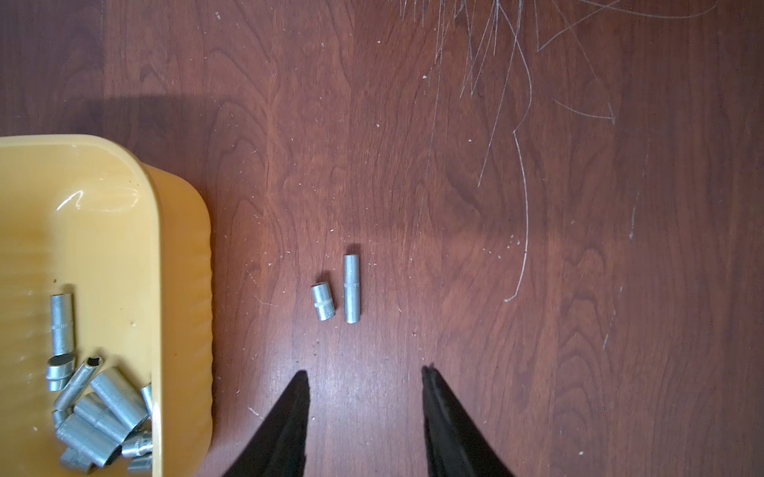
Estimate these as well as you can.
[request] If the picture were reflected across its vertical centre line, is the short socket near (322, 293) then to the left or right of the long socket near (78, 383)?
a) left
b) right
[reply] a
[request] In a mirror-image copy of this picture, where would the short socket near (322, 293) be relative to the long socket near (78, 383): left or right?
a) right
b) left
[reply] b
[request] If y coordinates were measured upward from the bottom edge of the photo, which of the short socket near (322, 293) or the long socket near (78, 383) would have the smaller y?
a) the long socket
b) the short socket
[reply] a
